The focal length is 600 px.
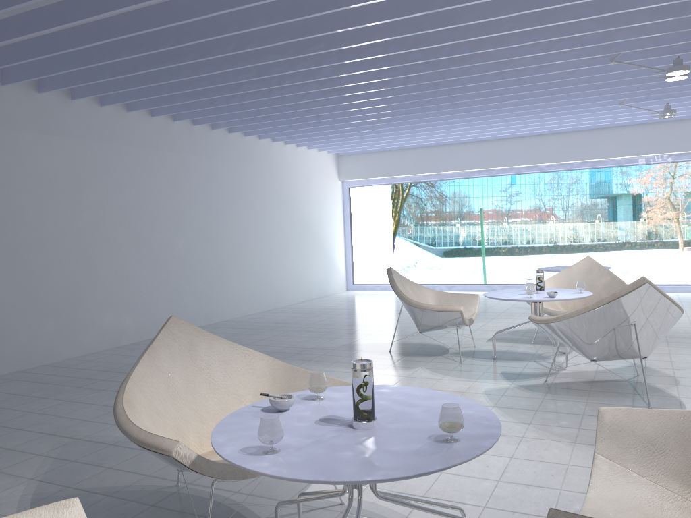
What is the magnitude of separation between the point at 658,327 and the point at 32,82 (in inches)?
213

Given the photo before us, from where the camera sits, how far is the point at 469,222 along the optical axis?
11585 mm

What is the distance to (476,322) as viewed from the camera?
6.74 metres

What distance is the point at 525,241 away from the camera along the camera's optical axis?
1114 cm

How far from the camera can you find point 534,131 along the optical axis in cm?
888

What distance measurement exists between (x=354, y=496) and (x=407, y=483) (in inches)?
10.0

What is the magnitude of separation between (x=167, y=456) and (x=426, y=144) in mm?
8759

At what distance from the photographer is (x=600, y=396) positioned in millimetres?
3701

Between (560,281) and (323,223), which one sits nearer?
(560,281)

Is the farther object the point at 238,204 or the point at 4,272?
the point at 238,204

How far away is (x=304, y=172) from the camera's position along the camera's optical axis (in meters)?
9.70

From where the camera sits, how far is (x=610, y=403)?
11.7 feet

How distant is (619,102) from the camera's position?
692 cm

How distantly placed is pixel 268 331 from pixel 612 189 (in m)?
6.94

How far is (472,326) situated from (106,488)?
14.9 feet

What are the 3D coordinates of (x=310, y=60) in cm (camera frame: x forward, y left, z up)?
(496, 29, 165)

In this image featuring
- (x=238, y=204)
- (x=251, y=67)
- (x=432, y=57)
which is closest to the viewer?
(x=432, y=57)

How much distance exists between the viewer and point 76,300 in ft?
18.9

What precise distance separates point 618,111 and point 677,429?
6.85 meters

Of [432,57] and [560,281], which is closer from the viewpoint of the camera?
[432,57]

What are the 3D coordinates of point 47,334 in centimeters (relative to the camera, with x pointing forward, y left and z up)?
(546, 272, -69)

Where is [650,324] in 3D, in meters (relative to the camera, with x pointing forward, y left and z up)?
(3.60, -1.84, -0.40)

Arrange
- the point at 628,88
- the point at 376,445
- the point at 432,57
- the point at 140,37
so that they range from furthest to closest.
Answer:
1. the point at 628,88
2. the point at 432,57
3. the point at 140,37
4. the point at 376,445
